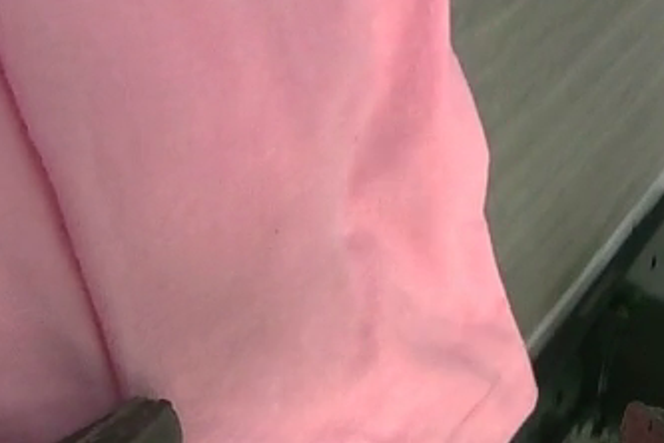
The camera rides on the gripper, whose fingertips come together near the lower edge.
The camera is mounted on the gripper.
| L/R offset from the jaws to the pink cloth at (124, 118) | left 45 mm |
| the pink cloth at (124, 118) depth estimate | 131 mm |
